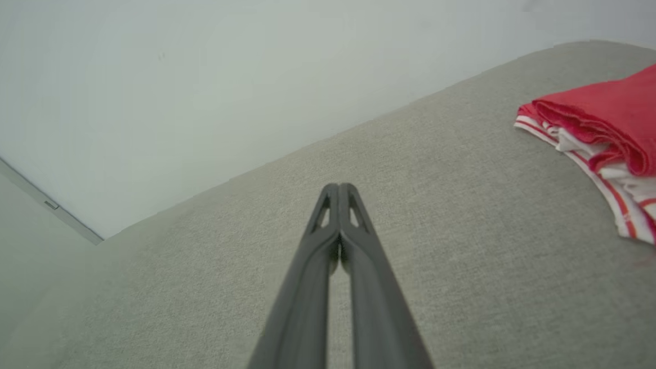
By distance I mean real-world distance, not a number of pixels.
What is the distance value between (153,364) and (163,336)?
2.5cm

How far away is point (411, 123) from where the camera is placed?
37.2 centimetres

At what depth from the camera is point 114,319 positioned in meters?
0.334

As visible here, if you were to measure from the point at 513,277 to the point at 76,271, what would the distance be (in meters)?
0.758

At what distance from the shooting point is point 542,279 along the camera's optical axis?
162mm

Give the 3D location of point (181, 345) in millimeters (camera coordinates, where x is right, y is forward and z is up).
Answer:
(-134, 253, -147)

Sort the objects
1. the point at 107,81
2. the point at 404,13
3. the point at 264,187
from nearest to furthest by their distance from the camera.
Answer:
the point at 264,187, the point at 404,13, the point at 107,81

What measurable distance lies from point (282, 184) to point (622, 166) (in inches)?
13.62

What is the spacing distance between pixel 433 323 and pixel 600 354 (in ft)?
0.271

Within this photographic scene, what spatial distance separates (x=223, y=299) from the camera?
10.65 inches

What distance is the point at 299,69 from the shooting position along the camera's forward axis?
1.968 feet

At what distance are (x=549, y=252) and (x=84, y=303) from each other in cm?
57.4

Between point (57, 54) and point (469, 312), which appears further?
point (57, 54)

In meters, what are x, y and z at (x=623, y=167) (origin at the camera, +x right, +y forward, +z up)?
(0.189, 0.163, 0.011)

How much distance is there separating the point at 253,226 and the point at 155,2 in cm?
53.7

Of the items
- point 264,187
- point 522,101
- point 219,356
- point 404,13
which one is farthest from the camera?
point 404,13

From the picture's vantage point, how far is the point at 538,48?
1.774 feet

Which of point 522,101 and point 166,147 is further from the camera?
point 166,147

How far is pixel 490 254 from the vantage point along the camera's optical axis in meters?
0.186

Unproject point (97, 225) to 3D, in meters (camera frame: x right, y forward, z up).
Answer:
(-0.801, 0.952, -0.143)

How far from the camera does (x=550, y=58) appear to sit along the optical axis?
0.352m

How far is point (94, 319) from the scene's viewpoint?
35.7cm

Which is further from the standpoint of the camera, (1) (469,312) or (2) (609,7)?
(2) (609,7)
